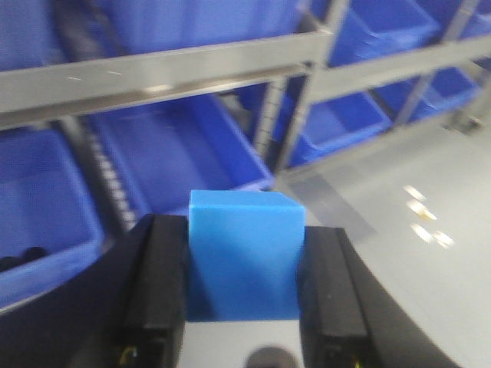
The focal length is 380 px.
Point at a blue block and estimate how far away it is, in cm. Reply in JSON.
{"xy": [246, 234], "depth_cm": 10.7}
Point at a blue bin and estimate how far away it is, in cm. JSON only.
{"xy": [171, 149], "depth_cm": 115.5}
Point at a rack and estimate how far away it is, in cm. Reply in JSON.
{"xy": [75, 88], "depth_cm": 58.2}
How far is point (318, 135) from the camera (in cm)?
148.5
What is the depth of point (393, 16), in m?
1.25
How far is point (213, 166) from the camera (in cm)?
114.8
